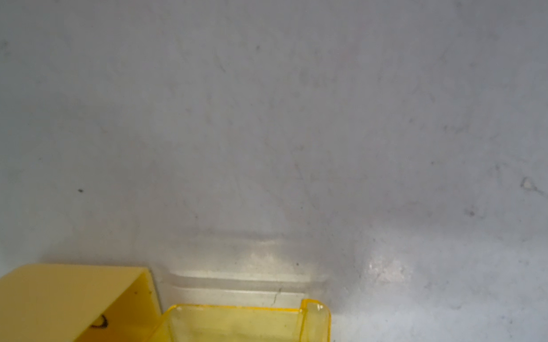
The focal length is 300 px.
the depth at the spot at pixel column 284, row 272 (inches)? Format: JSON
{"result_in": 4.0}

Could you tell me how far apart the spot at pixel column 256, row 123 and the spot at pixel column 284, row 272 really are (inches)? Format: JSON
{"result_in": 1.9}

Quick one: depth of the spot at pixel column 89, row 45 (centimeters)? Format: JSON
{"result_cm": 9.4}

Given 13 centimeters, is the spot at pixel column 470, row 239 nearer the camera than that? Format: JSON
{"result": true}

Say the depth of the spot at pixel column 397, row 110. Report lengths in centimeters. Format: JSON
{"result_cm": 8.0}

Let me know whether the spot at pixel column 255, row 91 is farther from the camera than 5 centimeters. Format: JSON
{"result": true}

